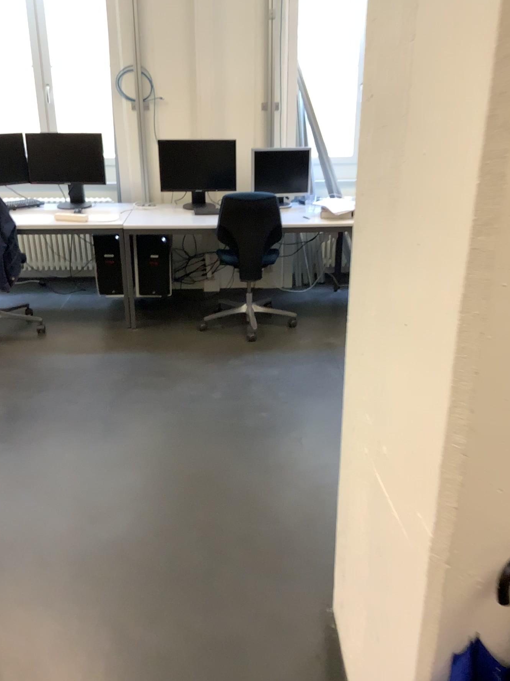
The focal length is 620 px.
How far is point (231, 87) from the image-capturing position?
4549mm

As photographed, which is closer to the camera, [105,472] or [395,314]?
[395,314]

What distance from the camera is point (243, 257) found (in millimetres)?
3989

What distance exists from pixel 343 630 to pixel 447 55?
130 cm

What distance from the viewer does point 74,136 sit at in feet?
14.7

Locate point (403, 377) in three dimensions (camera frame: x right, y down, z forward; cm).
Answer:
(26, 7, 110)

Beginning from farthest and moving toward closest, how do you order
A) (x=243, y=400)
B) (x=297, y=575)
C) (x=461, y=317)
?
1. (x=243, y=400)
2. (x=297, y=575)
3. (x=461, y=317)

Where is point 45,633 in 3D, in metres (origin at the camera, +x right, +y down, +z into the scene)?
(-0.63, 0.88, 1.89)

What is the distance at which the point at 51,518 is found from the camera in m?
2.38

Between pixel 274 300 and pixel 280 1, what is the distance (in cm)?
216

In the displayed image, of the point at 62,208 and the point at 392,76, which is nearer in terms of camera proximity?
the point at 392,76

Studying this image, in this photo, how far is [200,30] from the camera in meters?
4.39

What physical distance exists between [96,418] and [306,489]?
116 centimetres

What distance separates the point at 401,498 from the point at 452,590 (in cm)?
17

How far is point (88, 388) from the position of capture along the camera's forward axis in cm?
339

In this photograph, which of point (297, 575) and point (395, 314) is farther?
point (297, 575)

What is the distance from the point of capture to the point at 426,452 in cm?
103

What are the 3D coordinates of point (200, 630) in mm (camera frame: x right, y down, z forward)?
(-167, 883, 1902)

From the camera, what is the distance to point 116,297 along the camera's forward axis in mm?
4519

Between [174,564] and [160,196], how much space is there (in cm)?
317

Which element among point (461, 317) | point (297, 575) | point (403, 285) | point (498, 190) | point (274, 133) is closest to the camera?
point (498, 190)

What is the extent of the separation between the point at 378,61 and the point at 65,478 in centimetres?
208

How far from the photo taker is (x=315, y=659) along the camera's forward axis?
180 cm
